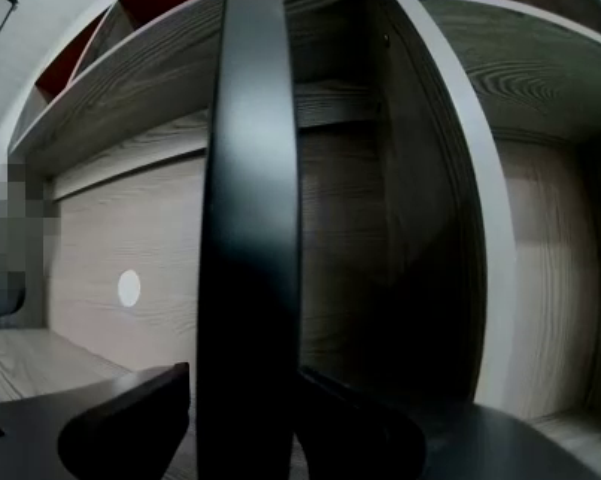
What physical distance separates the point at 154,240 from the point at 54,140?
25.7 centimetres

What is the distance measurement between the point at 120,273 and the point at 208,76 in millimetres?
271

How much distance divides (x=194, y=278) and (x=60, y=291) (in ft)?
1.10

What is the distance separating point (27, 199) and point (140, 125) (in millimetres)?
344

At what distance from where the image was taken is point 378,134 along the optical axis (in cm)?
20.6

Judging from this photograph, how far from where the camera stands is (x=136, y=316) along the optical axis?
0.22m

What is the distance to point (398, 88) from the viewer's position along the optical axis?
12.7 centimetres

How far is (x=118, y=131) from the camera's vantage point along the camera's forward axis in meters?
0.23

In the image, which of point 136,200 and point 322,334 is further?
point 136,200

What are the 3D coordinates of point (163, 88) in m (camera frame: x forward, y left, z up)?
(0.189, 0.137, 0.171)

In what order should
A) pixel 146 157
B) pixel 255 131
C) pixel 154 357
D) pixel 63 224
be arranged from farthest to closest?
1. pixel 63 224
2. pixel 146 157
3. pixel 154 357
4. pixel 255 131

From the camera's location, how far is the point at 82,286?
249 millimetres

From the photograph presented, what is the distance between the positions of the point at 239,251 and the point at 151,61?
8.86 inches

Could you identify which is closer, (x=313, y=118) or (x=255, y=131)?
(x=255, y=131)

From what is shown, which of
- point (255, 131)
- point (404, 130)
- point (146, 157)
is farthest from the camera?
point (146, 157)

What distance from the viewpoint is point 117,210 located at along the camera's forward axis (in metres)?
0.26

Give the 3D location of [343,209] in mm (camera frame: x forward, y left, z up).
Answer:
(211, -40, 28)

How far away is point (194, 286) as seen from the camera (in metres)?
0.22

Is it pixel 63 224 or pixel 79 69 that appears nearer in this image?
pixel 79 69

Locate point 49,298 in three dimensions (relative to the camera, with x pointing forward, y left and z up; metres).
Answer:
(0.263, 0.495, -0.118)

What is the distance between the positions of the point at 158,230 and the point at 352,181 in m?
0.22

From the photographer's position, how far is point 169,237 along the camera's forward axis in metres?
0.23

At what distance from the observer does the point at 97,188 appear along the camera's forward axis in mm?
272
